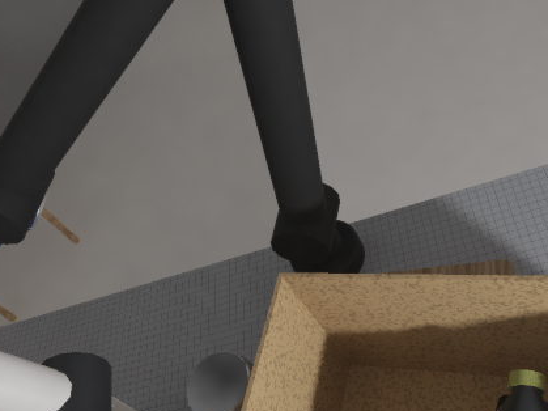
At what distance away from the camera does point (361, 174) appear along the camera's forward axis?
2282 mm

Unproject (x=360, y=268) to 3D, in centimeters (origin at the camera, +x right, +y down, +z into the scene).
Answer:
(11.6, 8.5, 89.7)

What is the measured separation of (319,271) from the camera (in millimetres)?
885

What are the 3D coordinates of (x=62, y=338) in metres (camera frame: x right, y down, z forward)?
(-0.336, 0.211, 1.057)

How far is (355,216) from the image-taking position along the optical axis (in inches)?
86.09

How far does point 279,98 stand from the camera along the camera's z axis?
0.64 metres

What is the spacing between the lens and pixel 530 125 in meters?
2.12

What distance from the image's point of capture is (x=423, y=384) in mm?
770

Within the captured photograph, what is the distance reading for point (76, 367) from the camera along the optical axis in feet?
2.31

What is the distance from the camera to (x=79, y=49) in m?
0.56

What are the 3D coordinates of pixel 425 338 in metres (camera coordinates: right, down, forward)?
(0.161, 0.141, 0.704)

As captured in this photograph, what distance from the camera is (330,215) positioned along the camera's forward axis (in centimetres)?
84.1
